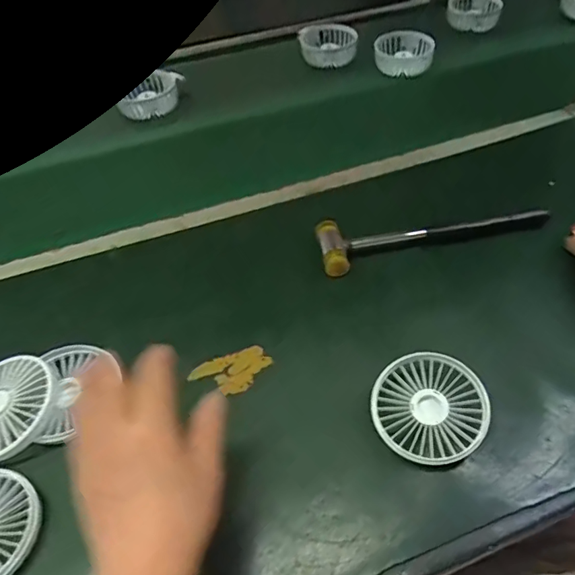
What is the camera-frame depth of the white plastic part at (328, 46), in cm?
73.8
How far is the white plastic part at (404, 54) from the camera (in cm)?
71.2
